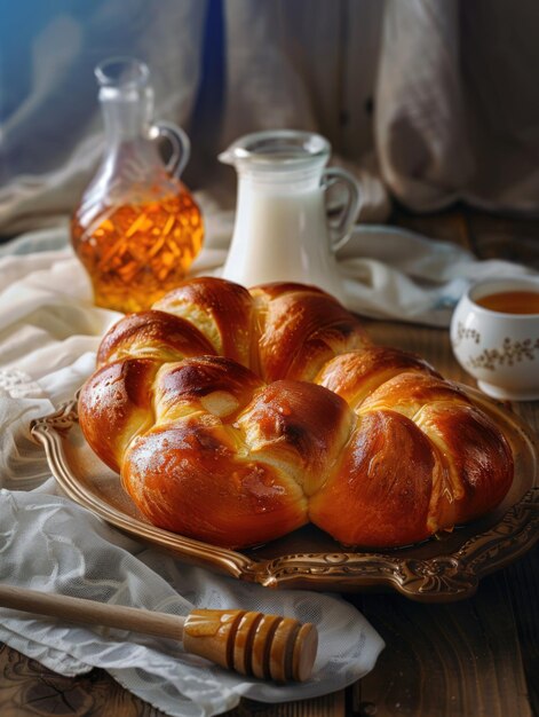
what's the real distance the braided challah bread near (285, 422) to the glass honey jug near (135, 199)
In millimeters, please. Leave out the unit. 390
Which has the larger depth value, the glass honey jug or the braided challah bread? glass honey jug
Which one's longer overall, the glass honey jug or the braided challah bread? braided challah bread
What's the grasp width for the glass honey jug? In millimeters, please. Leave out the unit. 92
